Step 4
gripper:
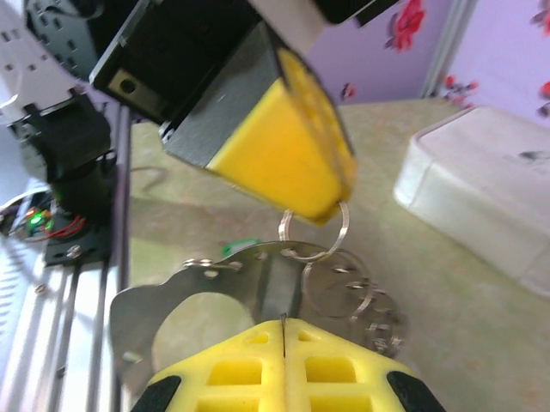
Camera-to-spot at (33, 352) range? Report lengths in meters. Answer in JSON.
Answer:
{"result_m": 0.306}
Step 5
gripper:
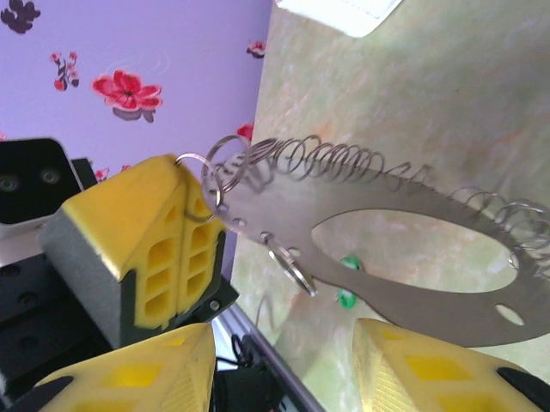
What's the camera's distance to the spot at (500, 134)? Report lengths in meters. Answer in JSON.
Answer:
{"result_m": 0.202}
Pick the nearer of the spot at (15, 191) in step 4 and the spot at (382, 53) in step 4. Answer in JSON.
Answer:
{"result": "spot at (15, 191) in step 4"}
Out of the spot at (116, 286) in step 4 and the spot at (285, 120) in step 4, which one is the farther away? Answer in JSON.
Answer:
{"result": "spot at (116, 286) in step 4"}
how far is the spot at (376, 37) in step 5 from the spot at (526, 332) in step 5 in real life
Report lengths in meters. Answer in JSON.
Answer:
{"result_m": 0.277}
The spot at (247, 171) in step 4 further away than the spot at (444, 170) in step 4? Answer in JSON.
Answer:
{"result": false}
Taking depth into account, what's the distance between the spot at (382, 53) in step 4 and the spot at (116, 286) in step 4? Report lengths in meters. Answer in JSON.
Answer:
{"result_m": 0.737}
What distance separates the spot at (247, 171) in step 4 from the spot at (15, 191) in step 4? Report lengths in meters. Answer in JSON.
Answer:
{"result_m": 0.524}
